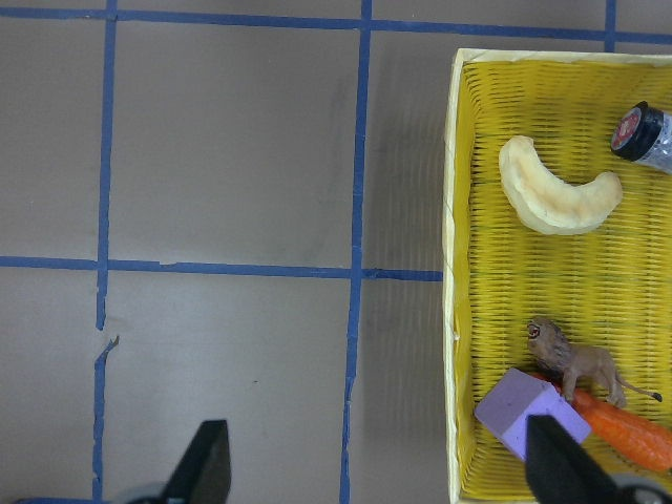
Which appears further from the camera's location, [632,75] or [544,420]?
[632,75]

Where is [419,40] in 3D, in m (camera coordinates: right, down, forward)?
(0.076, -0.198, 0.453)

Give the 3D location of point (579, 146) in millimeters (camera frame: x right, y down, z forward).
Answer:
(222, -99, 448)

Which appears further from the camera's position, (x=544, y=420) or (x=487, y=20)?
(x=487, y=20)

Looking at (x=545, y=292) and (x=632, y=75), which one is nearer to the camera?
(x=632, y=75)

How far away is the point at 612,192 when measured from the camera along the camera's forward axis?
42.3 centimetres

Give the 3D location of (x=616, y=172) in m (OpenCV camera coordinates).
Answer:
(0.258, -0.075, 0.449)

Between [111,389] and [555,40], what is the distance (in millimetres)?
533

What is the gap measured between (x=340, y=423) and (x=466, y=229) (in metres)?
0.218

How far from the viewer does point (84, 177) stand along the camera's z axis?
0.458 m

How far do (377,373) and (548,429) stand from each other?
1.108ft

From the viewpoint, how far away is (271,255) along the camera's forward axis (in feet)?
1.510

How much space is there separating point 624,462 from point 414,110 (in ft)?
1.251

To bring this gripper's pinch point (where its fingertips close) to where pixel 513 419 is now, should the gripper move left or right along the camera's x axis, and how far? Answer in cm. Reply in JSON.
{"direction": "right", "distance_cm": 13.3}

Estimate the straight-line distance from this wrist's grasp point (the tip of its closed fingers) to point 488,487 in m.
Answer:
0.301

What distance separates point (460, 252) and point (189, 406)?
291mm

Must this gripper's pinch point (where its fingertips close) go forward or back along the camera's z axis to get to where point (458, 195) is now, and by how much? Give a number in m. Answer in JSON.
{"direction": "forward", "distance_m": 0.243}

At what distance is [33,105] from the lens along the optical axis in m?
0.455

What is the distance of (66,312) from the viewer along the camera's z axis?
1.519 feet

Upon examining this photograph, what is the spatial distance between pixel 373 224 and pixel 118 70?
0.278m

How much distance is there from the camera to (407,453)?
0.467 m

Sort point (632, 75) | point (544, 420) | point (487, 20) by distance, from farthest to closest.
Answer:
point (487, 20)
point (632, 75)
point (544, 420)

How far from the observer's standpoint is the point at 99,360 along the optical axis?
1.522ft

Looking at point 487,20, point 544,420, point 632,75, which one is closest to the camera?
point 544,420

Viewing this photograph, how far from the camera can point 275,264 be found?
46.1 centimetres

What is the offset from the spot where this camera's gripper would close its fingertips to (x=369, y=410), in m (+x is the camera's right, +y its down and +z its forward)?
(0.018, 0.091, 0.305)

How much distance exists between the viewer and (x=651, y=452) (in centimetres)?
42.6
